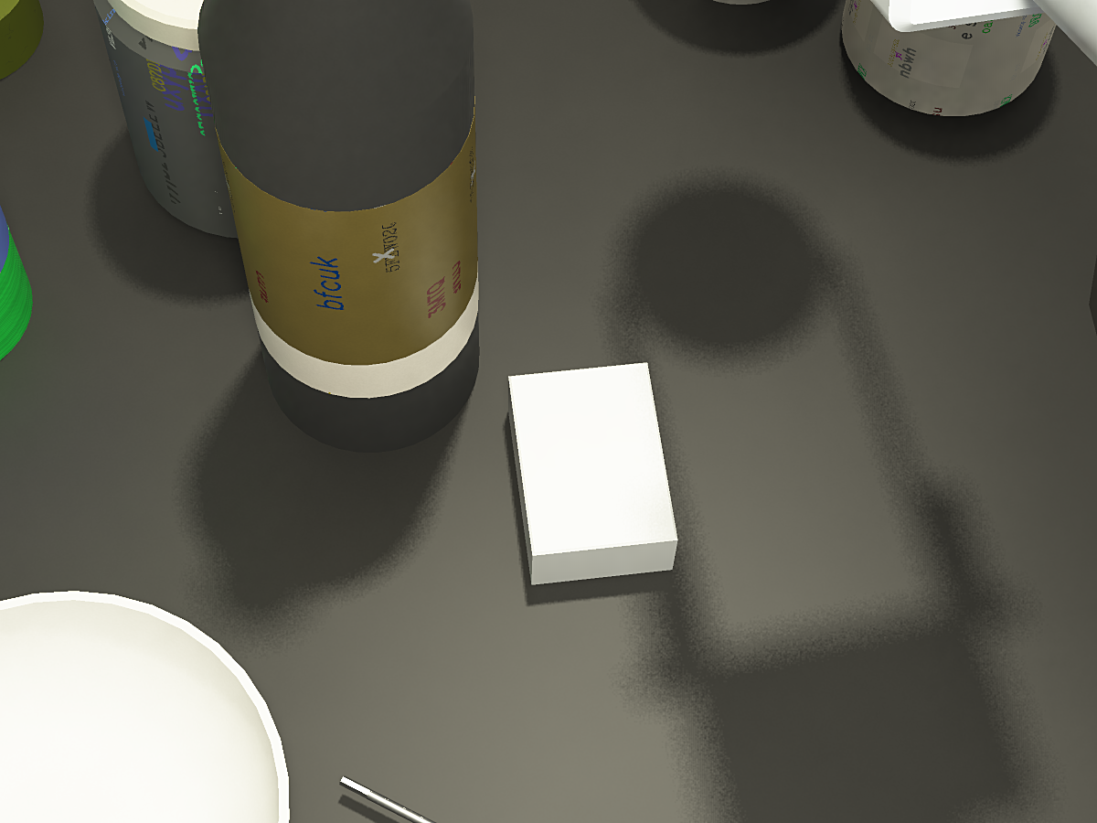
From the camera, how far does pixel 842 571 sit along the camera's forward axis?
2.257 ft

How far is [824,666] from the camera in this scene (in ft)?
2.20

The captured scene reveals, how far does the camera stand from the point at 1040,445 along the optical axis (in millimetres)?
712

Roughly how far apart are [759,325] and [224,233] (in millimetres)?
197

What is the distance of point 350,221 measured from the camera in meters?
0.58

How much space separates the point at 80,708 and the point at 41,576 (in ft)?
0.18

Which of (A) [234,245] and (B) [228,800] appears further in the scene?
(A) [234,245]

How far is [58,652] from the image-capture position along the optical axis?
2.108 feet

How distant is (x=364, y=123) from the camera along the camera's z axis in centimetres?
54.1

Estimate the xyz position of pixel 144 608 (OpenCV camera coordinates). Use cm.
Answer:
(-12.5, 6.1, 62.7)

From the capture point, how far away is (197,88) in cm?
66.1

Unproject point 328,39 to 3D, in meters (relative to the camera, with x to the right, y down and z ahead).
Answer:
(-0.057, -0.096, 0.524)

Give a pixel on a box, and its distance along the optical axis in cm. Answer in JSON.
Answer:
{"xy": [591, 474], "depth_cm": 67.5}

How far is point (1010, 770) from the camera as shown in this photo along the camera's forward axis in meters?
0.66

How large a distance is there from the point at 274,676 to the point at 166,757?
44 mm

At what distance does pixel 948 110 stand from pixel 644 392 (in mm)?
179

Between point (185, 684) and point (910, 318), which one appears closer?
point (185, 684)

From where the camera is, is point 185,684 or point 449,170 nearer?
point 449,170
